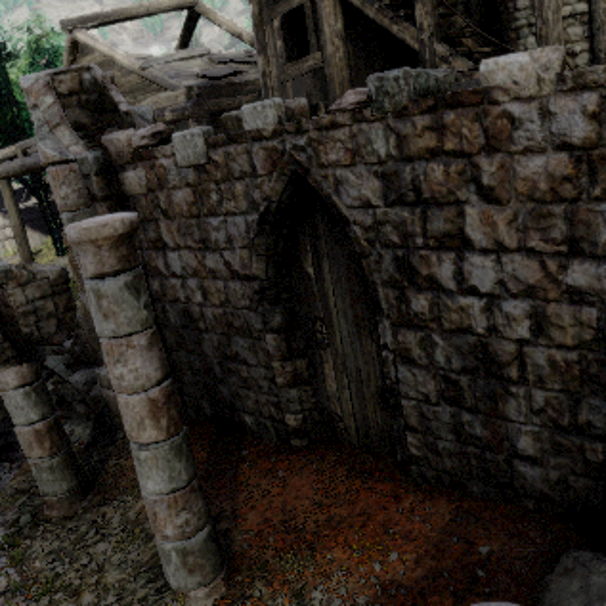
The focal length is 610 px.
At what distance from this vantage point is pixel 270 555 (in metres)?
6.38

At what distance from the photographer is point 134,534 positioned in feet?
24.7

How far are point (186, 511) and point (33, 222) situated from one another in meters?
36.0

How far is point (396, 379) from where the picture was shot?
6.63 metres

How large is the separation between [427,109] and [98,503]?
671 centimetres

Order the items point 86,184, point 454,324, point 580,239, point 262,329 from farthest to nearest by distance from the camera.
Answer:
point 86,184
point 262,329
point 454,324
point 580,239

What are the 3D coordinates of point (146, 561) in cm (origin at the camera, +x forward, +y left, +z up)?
(692, 180, -301)

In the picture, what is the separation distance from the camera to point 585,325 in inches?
198

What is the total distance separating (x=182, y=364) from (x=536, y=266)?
6391 millimetres

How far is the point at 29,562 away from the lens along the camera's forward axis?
7.59m

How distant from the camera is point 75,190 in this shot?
31.3 feet

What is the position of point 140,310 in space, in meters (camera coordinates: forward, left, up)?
(5.36, 1.37, -0.10)

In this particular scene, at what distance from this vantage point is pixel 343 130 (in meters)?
6.32

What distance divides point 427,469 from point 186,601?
2.91 meters

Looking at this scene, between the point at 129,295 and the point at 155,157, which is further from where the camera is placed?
the point at 155,157

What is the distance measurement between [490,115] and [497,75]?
30 centimetres

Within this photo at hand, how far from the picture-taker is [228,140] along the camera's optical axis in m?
7.54

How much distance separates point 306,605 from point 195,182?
17.5 ft

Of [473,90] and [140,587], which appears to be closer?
[473,90]

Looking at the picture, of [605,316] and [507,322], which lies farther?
[507,322]

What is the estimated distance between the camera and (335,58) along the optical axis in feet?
44.2

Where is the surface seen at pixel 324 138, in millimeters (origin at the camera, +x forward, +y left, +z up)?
(6521, -244, 1653)

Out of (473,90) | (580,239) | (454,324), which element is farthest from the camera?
(454,324)
